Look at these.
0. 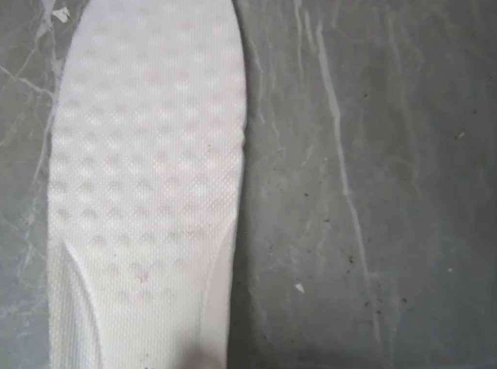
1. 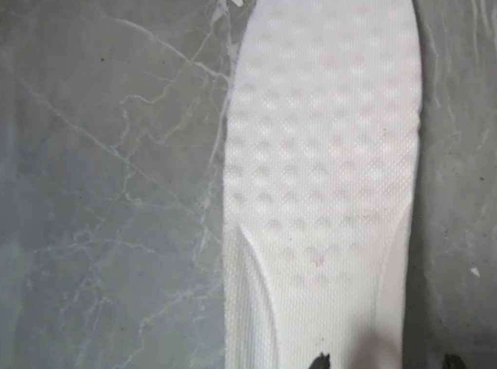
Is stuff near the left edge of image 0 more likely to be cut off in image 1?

no

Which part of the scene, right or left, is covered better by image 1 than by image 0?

left

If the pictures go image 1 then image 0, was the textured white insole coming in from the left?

no

